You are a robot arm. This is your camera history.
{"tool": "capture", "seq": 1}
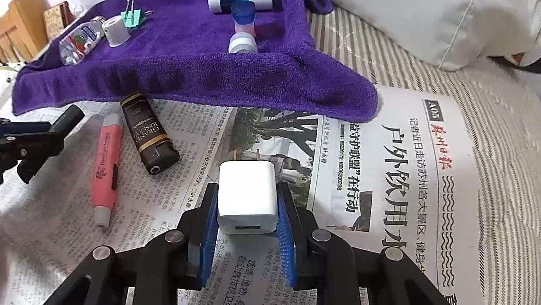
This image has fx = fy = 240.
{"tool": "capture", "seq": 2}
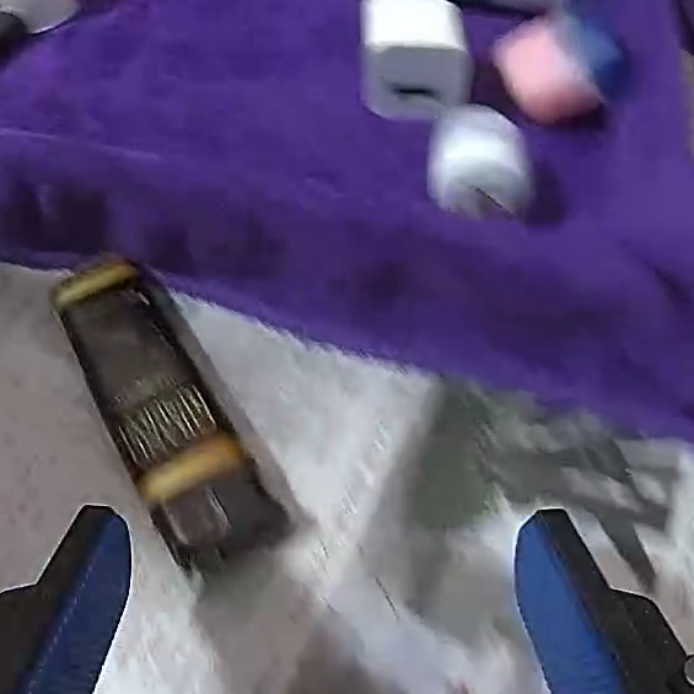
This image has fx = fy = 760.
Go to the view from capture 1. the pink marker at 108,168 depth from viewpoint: 132 millimeters
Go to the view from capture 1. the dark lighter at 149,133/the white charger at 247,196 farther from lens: the dark lighter
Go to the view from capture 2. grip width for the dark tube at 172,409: 22 millimeters
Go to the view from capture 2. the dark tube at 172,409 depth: 146 millimeters
